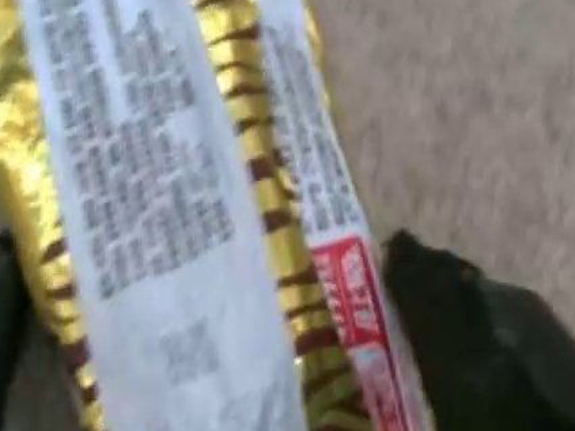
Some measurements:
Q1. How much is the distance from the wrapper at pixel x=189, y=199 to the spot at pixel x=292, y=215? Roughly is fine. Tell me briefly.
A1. Straight line: 2 cm.

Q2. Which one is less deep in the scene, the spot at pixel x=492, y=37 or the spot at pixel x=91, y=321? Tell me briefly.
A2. Should be the spot at pixel x=91, y=321.

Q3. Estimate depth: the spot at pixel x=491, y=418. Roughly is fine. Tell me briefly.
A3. Looks like 10 cm.

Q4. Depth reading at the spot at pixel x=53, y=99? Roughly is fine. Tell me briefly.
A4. Estimated at 11 cm.

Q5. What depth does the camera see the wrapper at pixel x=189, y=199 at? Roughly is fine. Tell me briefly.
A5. I'd say 11 cm.

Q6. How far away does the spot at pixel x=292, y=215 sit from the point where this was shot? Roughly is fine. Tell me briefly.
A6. The depth is 12 cm.

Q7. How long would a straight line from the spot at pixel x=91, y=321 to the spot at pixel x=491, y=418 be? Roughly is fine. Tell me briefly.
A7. Looks like 6 cm.

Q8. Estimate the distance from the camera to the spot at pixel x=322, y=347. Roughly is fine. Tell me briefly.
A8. The depth is 11 cm.

